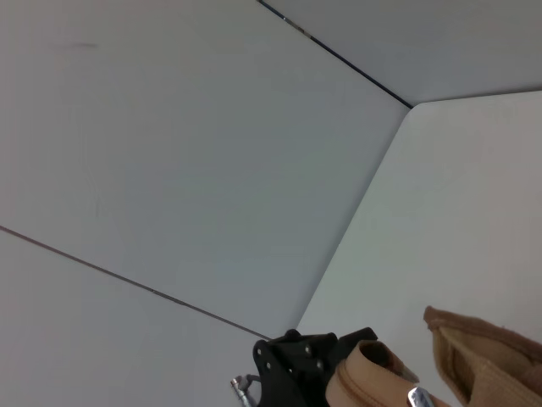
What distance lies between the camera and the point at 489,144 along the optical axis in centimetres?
56.9

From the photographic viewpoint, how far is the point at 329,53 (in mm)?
717

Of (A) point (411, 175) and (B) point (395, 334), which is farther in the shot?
(A) point (411, 175)

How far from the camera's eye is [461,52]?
56.2cm

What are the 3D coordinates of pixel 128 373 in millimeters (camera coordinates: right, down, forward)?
(-195, 222, 681)

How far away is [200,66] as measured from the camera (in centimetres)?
66.0

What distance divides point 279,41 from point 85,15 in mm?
243

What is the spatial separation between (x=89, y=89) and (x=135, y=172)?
11.2 cm

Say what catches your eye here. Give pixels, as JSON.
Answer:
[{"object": "strap", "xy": [366, 376]}]

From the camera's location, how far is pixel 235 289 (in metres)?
0.716

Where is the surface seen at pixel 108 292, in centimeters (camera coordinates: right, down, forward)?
(-21.4, 11.3, 65.9)

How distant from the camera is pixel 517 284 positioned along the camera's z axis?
0.452 metres

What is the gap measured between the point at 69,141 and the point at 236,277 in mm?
279

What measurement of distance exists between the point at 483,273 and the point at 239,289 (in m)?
0.340

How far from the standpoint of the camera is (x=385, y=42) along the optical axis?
0.623 metres

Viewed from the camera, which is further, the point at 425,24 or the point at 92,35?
the point at 92,35

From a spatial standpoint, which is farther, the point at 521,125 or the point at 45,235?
the point at 45,235

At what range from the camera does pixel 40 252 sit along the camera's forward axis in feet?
2.054
